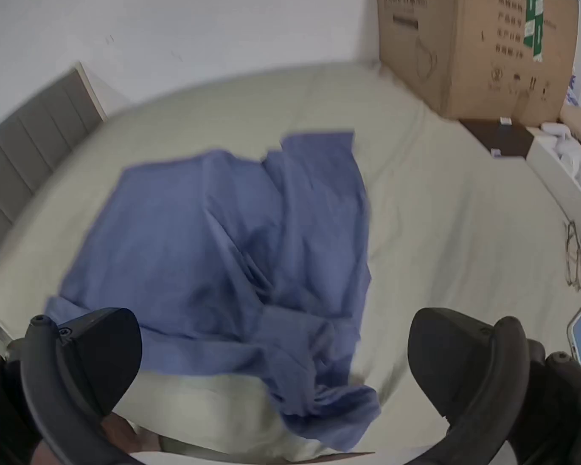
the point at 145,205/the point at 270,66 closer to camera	the point at 145,205
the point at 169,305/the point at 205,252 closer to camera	the point at 169,305
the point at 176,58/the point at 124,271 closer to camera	the point at 124,271
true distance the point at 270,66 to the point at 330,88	44 centimetres
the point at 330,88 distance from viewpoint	66 centimetres
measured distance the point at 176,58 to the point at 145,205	88 centimetres
